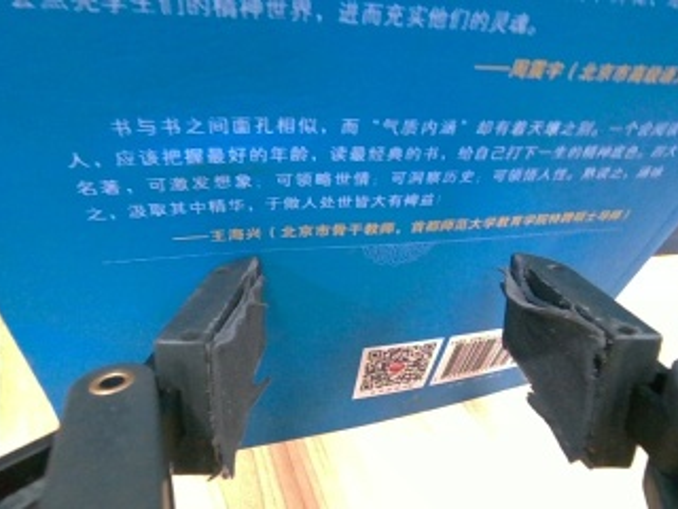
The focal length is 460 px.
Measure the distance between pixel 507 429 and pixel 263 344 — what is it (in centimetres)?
12.4

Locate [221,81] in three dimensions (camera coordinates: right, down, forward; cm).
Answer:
(-1.6, -2.3, 6.2)

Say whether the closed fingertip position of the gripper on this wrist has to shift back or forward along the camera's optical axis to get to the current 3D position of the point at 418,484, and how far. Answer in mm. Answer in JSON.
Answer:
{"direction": "forward", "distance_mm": 41}

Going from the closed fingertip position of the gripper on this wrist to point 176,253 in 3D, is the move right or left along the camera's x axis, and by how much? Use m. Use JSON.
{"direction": "left", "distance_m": 0.039}

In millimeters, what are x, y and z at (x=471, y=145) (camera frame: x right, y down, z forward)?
(23, -19, 79)

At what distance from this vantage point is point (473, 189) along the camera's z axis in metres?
0.09

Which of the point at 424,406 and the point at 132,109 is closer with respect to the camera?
the point at 132,109

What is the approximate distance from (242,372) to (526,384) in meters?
0.14

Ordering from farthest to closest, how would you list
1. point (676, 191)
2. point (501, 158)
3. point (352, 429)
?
point (352, 429), point (676, 191), point (501, 158)

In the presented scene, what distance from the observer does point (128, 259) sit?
0.08m

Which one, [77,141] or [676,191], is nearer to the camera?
[77,141]

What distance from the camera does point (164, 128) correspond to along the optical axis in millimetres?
67

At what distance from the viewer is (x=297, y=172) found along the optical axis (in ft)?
0.24

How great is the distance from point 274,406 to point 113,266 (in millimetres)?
70

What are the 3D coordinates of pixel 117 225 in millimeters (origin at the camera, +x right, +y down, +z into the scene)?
(-35, -5, 74)

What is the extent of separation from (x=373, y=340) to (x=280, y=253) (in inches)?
1.71

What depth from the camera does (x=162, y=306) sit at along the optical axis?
0.09 metres

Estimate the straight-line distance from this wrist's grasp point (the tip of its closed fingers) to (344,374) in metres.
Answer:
0.03

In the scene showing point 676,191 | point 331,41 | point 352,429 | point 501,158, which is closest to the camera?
point 331,41

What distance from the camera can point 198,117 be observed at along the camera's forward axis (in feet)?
0.21

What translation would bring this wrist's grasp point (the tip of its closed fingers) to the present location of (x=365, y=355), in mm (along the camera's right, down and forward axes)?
(-4, 20, 11)

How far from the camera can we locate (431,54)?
66 millimetres

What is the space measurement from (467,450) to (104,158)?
151 mm

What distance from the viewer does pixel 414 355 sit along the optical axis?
133 mm

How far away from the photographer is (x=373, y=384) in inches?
5.57

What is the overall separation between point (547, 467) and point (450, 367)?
0.06 m
